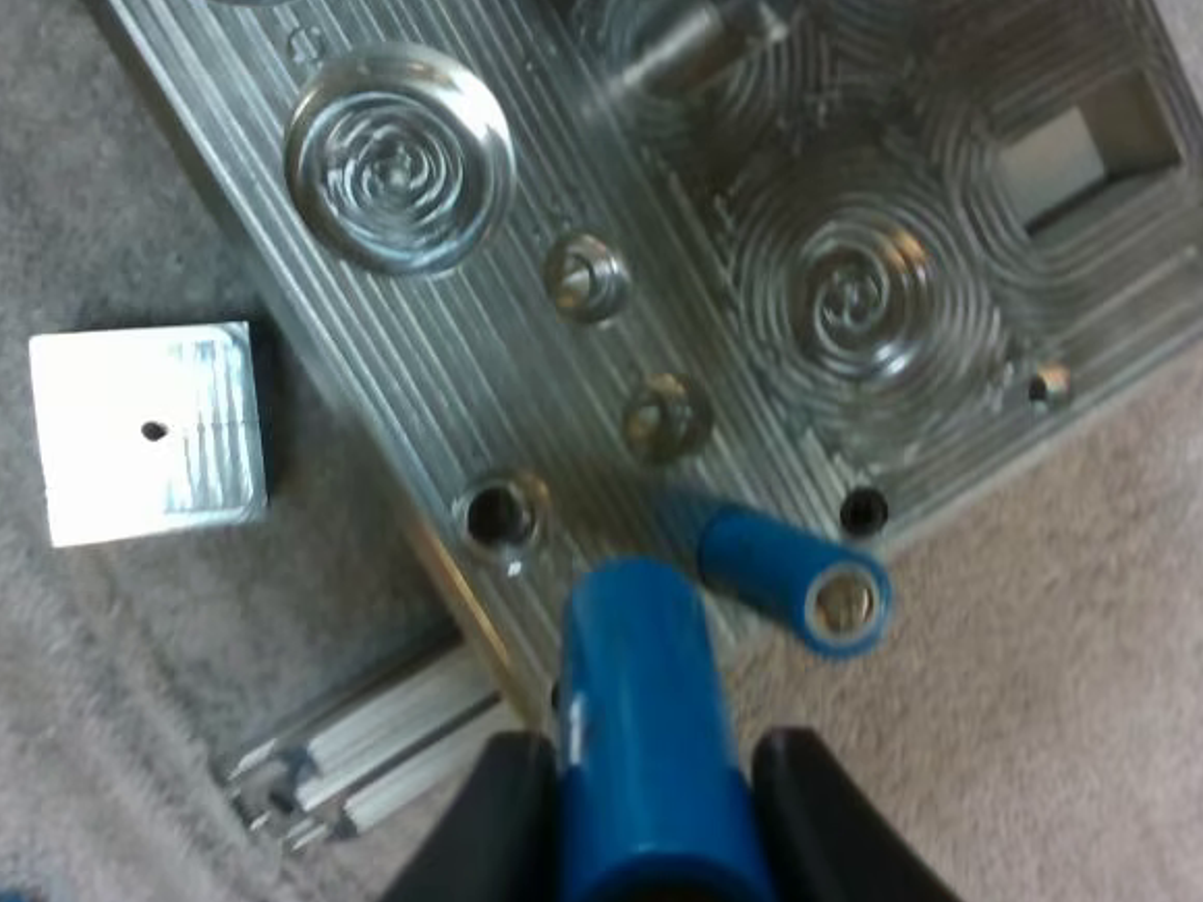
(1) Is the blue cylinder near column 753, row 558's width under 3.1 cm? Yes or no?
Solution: Yes.
